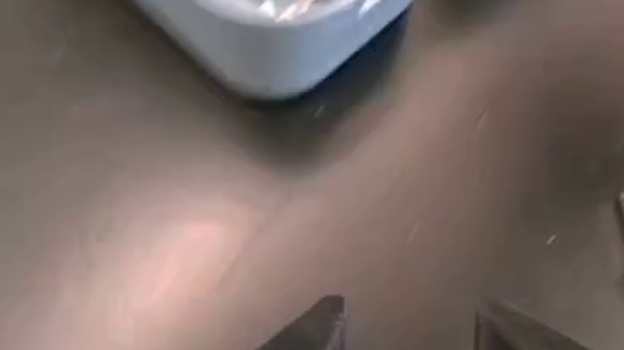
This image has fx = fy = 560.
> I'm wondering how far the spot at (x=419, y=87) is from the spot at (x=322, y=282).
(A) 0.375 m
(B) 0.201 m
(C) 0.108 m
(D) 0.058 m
C
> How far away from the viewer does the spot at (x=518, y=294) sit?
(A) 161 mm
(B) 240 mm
B
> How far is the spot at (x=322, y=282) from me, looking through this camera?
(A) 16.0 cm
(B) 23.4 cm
B
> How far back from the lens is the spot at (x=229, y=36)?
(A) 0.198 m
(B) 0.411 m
A
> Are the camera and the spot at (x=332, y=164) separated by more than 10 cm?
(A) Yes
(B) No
A
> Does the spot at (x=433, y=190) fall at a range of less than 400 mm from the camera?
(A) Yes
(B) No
A
